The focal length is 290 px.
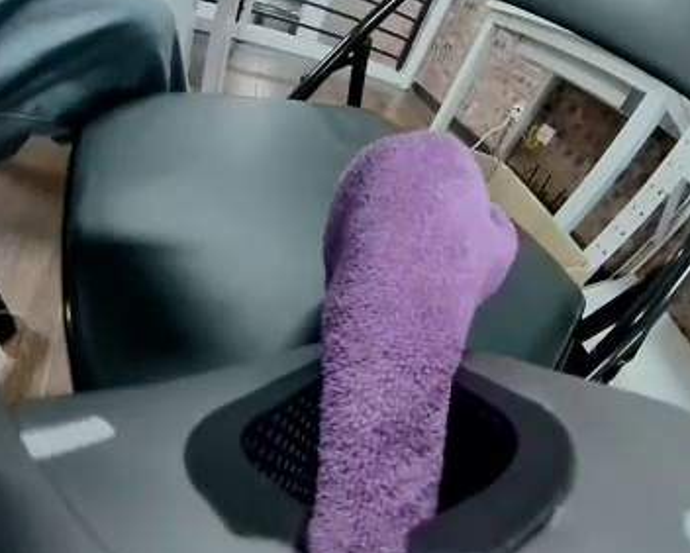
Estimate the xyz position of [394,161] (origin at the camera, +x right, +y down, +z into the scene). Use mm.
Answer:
(14, -33, 79)

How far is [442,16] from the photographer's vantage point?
1.632 metres

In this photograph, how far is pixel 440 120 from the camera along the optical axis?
113.3 centimetres

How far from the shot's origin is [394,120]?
152.1cm

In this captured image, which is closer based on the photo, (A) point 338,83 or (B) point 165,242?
(B) point 165,242

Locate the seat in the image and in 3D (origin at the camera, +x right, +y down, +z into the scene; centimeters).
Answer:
(193, 220), at (-8.9, -2.9, 16.6)

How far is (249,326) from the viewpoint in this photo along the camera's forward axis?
0.143 metres

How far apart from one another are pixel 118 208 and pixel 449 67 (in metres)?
2.401

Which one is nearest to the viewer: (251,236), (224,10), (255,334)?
(255,334)

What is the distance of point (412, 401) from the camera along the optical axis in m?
0.076

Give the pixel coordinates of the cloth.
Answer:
[398,330]

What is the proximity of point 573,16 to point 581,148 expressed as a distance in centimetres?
121.7

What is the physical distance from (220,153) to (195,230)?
0.269 feet

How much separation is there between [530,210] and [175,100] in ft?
2.513

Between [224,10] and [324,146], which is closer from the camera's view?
[324,146]

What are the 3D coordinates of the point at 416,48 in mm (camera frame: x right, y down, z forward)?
(546, -1834, 1879)

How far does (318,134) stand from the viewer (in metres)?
0.276

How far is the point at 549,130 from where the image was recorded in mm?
1126

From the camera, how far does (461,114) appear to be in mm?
1701
